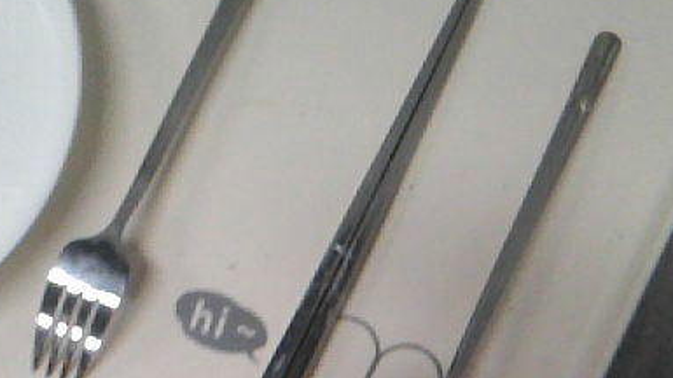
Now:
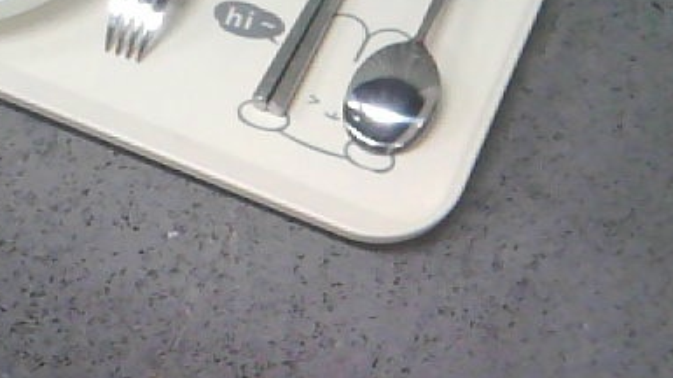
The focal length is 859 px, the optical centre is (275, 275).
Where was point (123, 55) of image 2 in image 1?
[56, 376]
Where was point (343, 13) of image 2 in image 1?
[348, 314]
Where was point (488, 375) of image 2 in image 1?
out of view
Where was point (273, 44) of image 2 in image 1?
[251, 365]
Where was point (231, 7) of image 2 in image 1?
[198, 301]
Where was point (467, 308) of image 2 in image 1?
out of view
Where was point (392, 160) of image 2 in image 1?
out of view
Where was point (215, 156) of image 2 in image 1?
out of view
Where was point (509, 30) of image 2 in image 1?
[573, 353]
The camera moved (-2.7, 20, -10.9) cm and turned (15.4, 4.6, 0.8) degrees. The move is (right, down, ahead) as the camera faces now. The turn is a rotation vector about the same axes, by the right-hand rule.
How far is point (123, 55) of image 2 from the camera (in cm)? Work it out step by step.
Same point in image 1: (56, 376)
Lens distortion: small
With the camera's turn undone = (56, 376) rotated by (-15.4, -4.6, -0.8) degrees = (-35, 634)
Shift in y = 634 − 55 = 579 px
Pixels from centre = 634 − 275 = 359 px
Depth = (focal length × move down − pixels from centre × move ahead) ÷ shift = (859 × 20 − 359 × (-10.9)) ÷ 579 = (17180 − (-3913.1)) ÷ 579 = 21093.1 ÷ 579 = 36.4 cm
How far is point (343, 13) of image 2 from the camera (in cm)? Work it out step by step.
Same point in image 1: (348, 314)
Lens distortion: small
With the camera's turn undone = (348, 314) rotated by (-15.4, -4.6, -0.8) degrees = (283, 553)
Shift in y = 553 − 13 = 540 px
Pixels from centre = 553 − 275 = 278 px
Depth = (focal length × move down − pixels from centre × move ahead) ÷ shift = (859 × 20 − 278 × (-10.9)) ÷ 540 = (17180 − (-3030.2)) ÷ 540 = 20210.2 ÷ 540 = 37.4 cm
